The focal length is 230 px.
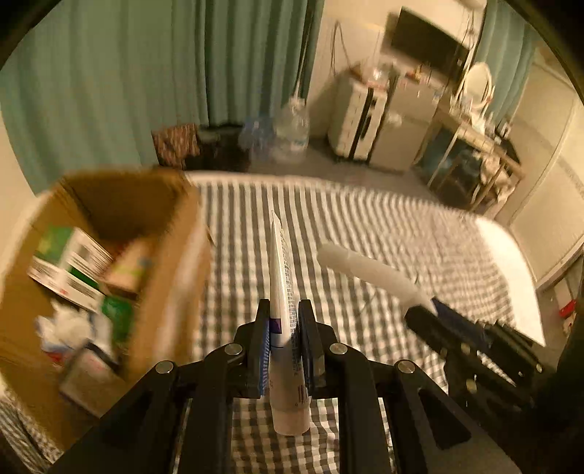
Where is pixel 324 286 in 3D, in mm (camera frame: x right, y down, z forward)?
(53, 48, 284)

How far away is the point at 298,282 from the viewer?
0.285 m

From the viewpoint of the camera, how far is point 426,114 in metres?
1.184

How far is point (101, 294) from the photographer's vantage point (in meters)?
0.213

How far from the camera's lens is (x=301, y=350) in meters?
0.100

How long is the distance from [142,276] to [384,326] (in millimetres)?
311

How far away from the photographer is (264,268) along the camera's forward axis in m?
0.292

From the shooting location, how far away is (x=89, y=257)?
0.666 ft

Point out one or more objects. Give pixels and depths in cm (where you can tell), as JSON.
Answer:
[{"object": "open cardboard box", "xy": [171, 277]}, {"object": "gingham bedspread", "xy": [383, 233], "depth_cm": 34.9}, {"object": "white squeeze tube", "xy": [283, 328], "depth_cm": 10.3}]

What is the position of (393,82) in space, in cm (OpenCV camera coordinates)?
(72.9, -110.4, 104.1)

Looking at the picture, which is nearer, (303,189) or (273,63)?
(303,189)

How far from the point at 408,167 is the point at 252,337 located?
201.2 cm

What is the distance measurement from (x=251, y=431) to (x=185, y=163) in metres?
1.351

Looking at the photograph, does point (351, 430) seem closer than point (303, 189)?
Yes

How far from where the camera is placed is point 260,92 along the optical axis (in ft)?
4.858

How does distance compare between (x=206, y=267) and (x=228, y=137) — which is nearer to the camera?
(x=206, y=267)

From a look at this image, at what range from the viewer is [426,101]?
1105 millimetres

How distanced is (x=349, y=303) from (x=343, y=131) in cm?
142.4
